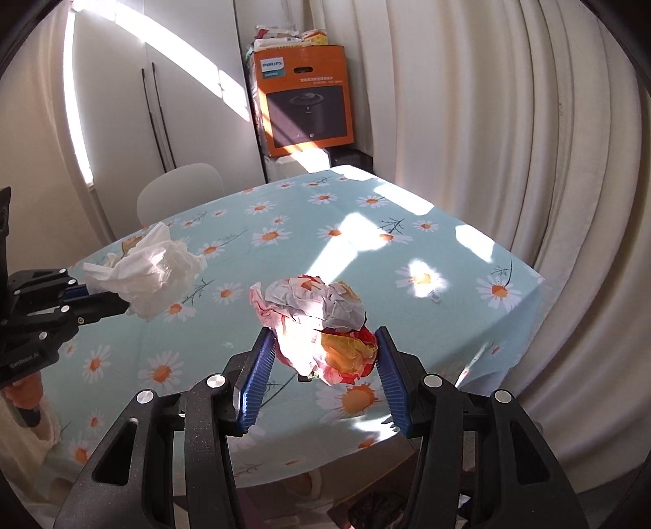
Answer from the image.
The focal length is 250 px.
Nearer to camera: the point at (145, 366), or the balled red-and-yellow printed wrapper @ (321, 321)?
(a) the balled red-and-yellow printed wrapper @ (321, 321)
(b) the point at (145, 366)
a
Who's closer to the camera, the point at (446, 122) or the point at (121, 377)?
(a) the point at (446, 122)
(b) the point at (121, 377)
b
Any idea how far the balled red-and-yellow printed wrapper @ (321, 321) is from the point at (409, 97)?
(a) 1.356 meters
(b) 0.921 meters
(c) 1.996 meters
b
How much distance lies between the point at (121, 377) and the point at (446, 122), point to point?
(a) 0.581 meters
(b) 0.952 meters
b
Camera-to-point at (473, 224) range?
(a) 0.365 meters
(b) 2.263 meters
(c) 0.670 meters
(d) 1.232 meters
c
